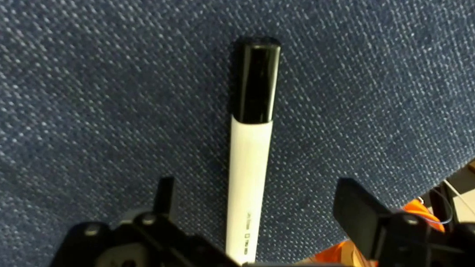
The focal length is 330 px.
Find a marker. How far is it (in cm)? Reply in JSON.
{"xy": [251, 125], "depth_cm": 14.9}
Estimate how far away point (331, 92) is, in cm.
16.3
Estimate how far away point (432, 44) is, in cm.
15.8
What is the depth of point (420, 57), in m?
0.160
